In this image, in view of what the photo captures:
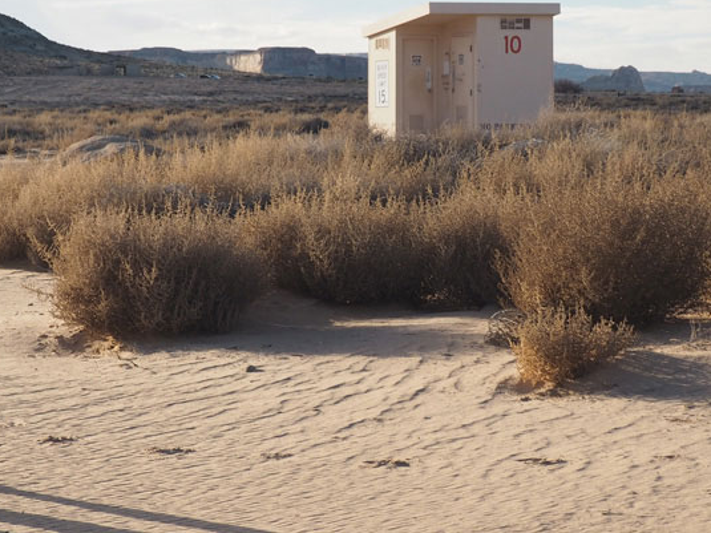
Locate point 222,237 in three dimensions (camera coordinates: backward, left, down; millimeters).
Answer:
(-10879, 1034, -227)

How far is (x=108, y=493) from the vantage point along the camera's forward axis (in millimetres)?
6499

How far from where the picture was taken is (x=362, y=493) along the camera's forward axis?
6529 mm

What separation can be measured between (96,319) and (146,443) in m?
2.81

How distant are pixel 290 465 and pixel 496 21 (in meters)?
17.2

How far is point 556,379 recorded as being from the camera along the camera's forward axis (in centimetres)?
823

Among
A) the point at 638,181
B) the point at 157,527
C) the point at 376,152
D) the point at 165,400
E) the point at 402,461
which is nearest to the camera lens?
the point at 157,527

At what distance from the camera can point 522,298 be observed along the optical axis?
965 centimetres

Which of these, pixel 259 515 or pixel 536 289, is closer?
pixel 259 515

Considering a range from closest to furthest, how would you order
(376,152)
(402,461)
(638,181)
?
1. (402,461)
2. (638,181)
3. (376,152)

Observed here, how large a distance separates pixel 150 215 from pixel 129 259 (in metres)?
1.15

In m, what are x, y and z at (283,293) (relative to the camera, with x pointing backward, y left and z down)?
(-12.09, 0.62, 0.23)

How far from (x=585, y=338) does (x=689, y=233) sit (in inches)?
76.2

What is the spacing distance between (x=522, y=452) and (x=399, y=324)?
136 inches

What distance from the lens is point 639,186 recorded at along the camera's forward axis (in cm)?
1043

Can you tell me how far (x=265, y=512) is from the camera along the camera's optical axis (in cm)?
622

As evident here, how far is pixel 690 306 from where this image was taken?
1020cm

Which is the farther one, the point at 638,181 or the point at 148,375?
the point at 638,181

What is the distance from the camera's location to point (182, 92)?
250ft

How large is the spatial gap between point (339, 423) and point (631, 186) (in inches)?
154

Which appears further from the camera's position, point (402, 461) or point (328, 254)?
point (328, 254)

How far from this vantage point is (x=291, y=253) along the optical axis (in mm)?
11894

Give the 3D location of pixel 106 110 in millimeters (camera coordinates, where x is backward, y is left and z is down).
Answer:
(-53824, 9590, -5999)
